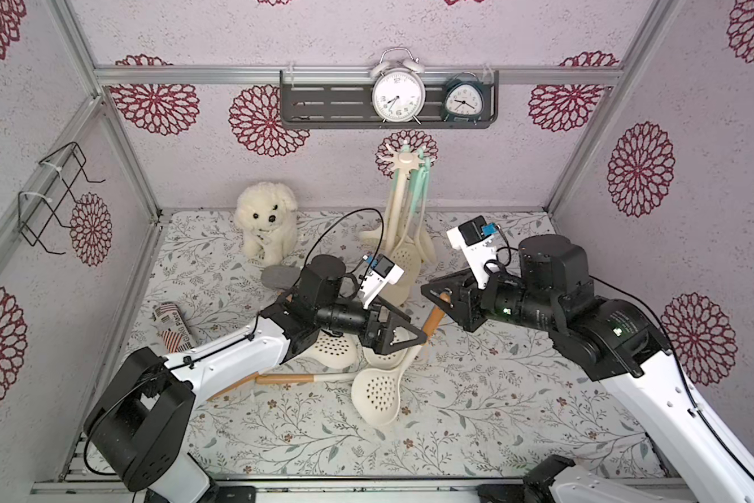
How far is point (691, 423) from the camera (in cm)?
40.6
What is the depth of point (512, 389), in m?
0.905
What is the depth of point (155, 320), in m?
0.974
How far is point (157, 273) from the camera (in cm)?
109.9
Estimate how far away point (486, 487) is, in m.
0.774
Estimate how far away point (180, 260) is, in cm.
112.5
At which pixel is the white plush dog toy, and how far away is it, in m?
(265, 216), 0.981 m
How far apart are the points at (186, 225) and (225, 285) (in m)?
0.256
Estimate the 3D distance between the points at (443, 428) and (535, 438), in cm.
18.0
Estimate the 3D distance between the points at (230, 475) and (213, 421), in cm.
10.8
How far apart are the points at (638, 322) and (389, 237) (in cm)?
52.4
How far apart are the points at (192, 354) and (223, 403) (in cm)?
42.8
